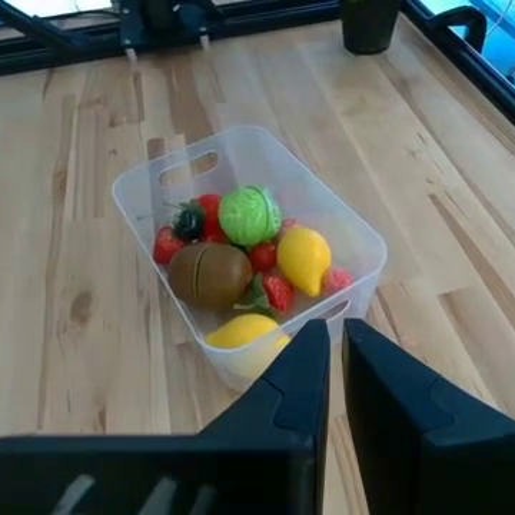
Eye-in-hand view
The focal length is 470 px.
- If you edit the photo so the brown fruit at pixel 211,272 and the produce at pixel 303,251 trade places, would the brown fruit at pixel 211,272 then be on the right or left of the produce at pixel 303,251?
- right
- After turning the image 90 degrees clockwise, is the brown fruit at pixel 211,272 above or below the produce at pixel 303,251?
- above
